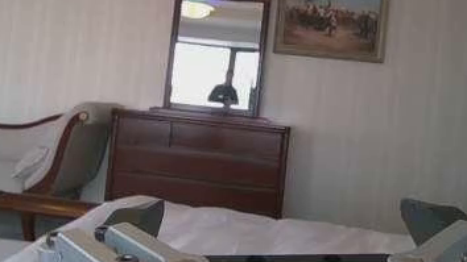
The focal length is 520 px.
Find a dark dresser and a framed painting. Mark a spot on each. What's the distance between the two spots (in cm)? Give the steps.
Dark dresser: pixel (178, 157), depth ≈ 326.4 cm
Framed painting: pixel (330, 17), depth ≈ 367.6 cm
Offset across the image ≈ 137.5 cm
Depth offset = 367.6 - 326.4 = 41.2 cm
Total distance = √(offset across the image² + depth offset²) = √(137.5² + 41.2²) = 143.5 cm
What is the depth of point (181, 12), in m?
3.708
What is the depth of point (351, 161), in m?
3.641
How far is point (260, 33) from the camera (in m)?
3.679
